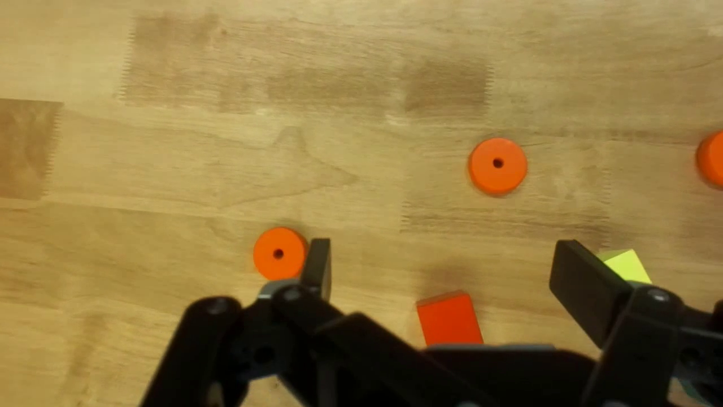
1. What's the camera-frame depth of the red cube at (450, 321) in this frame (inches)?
Approximately 9.7 inches.
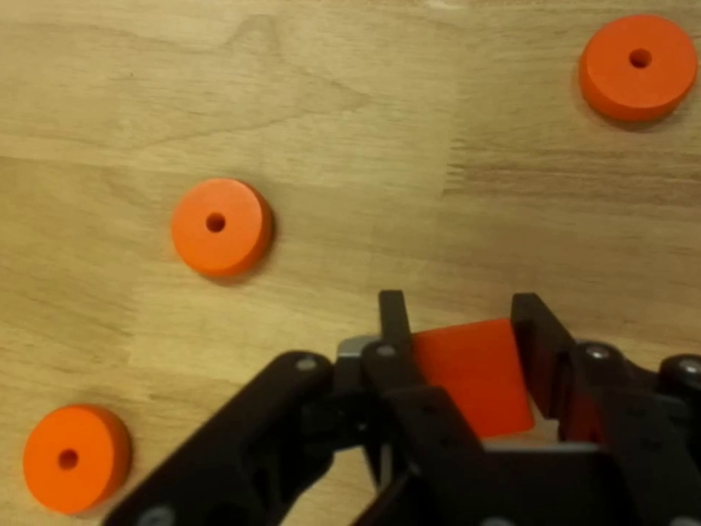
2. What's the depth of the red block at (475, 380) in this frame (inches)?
Approximately 5.8 inches.
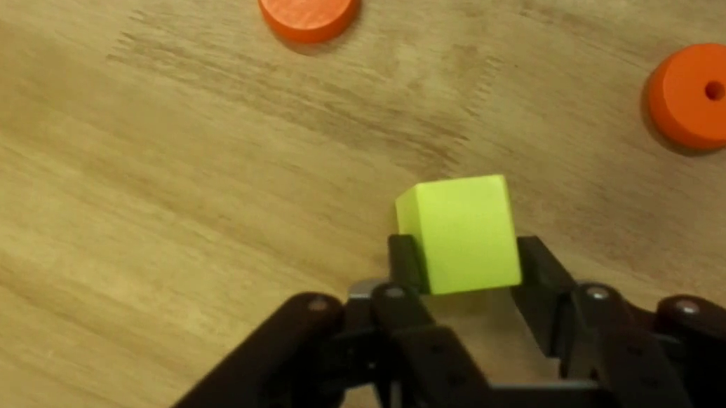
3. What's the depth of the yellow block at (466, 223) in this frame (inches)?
Approximately 6.0 inches.
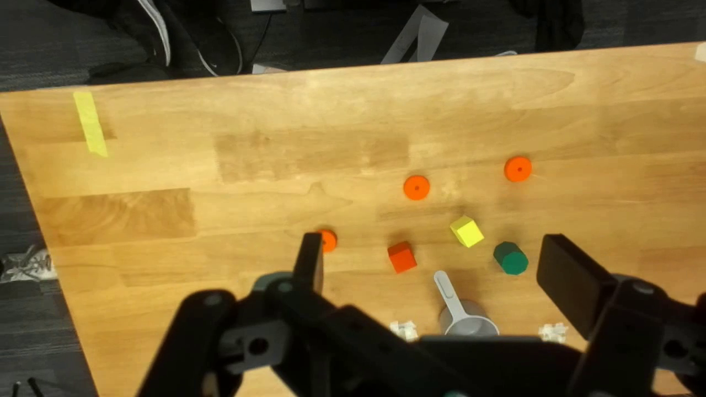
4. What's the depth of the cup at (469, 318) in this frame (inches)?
Approximately 24.9 inches.
